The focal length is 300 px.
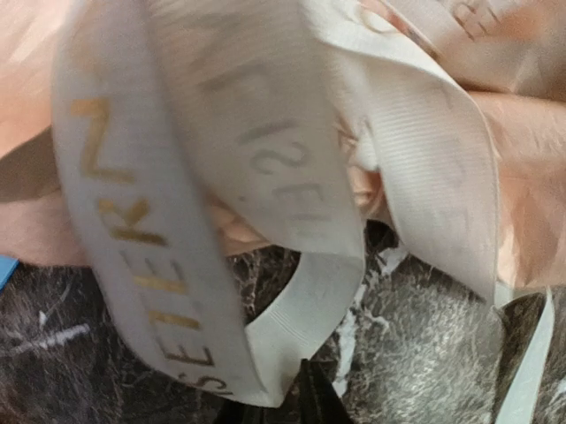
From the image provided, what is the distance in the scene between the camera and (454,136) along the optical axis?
5.0 cm

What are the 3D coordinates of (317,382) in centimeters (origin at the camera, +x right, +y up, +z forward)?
(1.2, -4.7, 7.4)

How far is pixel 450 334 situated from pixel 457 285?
2.0cm

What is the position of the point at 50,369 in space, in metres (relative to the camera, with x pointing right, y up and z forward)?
(-0.132, -0.092, 0.128)

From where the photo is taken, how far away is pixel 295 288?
0.363ft

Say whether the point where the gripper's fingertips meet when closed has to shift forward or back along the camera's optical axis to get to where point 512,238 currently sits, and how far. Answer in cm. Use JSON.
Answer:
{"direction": "back", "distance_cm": 3.8}

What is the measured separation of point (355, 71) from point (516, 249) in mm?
54

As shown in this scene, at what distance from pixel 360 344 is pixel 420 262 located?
40 millimetres

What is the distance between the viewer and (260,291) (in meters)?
0.12

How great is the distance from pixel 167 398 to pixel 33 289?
0.11 meters

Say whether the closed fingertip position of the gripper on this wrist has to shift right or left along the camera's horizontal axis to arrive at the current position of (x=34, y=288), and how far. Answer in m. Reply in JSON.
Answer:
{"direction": "left", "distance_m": 0.147}

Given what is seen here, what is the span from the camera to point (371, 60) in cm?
4.6

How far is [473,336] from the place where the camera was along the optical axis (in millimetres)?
99

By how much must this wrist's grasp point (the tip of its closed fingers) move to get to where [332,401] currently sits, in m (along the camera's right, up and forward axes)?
(0.012, 0.007, -0.027)

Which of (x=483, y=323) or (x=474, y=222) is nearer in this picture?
(x=474, y=222)

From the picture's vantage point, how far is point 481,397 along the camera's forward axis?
0.305 ft

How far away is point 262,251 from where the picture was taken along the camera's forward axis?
0.12 meters

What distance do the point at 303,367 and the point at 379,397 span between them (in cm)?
4.7

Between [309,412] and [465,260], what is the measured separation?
0.05 m

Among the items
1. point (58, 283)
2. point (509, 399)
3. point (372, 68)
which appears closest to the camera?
point (372, 68)

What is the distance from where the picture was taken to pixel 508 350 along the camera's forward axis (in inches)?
3.73

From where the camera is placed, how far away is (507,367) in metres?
0.09

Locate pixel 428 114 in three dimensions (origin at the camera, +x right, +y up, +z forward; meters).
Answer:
(0.029, 0.018, 0.050)

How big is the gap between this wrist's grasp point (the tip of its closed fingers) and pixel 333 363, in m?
0.03

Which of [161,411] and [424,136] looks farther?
[161,411]

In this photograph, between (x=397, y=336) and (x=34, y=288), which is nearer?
(x=397, y=336)

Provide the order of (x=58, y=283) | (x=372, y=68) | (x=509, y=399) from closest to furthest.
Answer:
1. (x=372, y=68)
2. (x=509, y=399)
3. (x=58, y=283)
